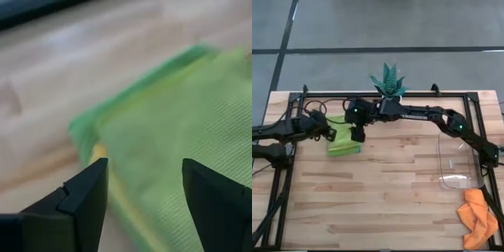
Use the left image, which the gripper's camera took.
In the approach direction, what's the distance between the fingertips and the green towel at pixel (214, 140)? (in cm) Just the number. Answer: 4.3
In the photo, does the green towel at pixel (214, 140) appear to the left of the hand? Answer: No.
